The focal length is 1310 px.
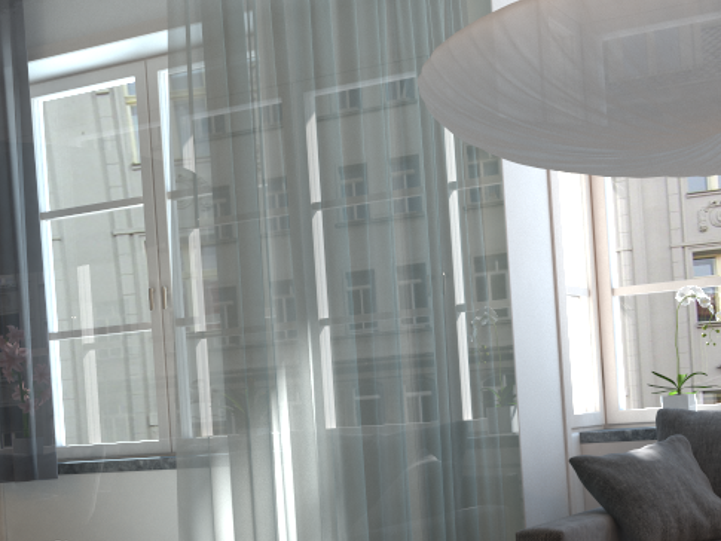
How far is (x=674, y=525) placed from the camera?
4.10 metres

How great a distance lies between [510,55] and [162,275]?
0.88 metres

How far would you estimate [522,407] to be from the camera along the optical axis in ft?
15.0

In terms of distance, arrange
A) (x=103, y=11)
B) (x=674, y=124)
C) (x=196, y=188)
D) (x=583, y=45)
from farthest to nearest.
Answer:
1. (x=196, y=188)
2. (x=103, y=11)
3. (x=674, y=124)
4. (x=583, y=45)

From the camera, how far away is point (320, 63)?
11.7 feet

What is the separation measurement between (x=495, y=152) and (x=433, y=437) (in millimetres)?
1155

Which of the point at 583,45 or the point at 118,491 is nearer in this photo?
the point at 583,45

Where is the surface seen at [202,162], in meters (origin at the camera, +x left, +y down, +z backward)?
(0.35, -0.24, -3.02)

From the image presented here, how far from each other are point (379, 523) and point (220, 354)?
0.84 meters

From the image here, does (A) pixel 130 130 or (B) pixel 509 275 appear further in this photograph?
(B) pixel 509 275

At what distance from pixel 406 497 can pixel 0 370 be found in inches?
63.5

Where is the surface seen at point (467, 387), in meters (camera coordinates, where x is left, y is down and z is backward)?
(-0.34, 0.37, -4.17)

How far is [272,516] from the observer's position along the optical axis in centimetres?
309

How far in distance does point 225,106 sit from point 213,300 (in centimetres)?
47

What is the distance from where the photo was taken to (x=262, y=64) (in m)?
3.29

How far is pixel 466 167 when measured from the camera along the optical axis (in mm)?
4341

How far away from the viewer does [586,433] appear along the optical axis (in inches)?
199

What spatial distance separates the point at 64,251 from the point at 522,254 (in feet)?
7.97

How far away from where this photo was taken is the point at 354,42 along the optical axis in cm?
374

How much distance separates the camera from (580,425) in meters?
5.07

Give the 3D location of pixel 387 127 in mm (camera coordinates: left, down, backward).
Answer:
(-79, -408, -3861)

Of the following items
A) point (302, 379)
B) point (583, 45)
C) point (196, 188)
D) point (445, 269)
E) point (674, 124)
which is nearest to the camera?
point (583, 45)

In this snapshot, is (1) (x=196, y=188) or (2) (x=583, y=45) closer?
(2) (x=583, y=45)
